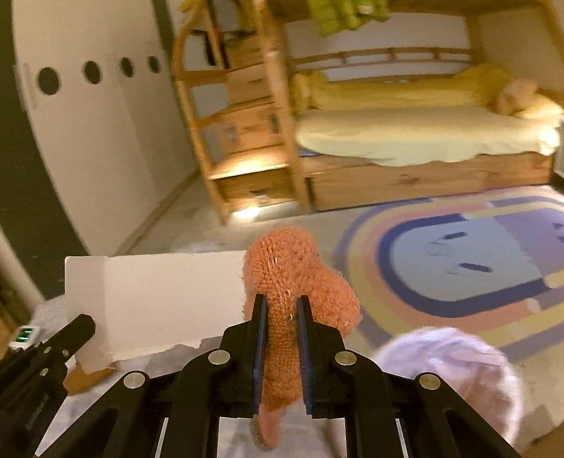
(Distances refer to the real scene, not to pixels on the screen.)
- How much distance lies between the spot at pixel x=208, y=63 and the spot at pixel x=434, y=141, point to point?
- 1.92 m.
- How much distance lies between the spot at pixel x=290, y=122 and the spot at pixel x=88, y=156, point to point?
- 1.08 m.
- How much distance lies between the spot at pixel x=163, y=224 and the spot at pixel x=189, y=161, point to point?
- 0.84 m.
- Give me the depth of the spot at pixel x=189, y=161.
- 2.30 m.
- From where the camera stands, is the spot at pixel x=174, y=87 or the spot at pixel x=434, y=141 closer?
- The spot at pixel x=434, y=141.
- The spot at pixel x=208, y=63 is further than the spot at pixel x=290, y=122 by how much?
- 0.88 m.
- How much distance separates the camera from the spot at pixel x=88, y=156?
- 1.19 m.
- Tell me the distance from the camera to the spot at pixel x=163, y=224.
- 1.69 m.
